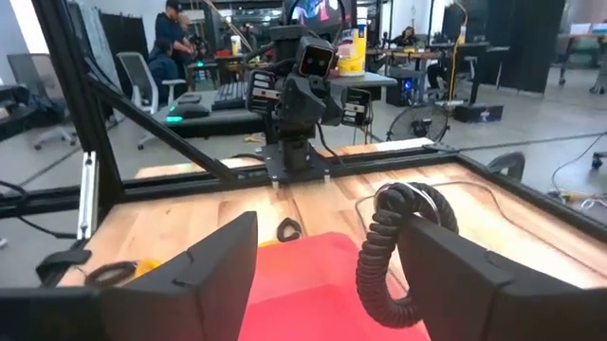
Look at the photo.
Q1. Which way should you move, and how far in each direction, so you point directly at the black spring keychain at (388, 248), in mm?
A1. Right 20 mm / down 7 mm.

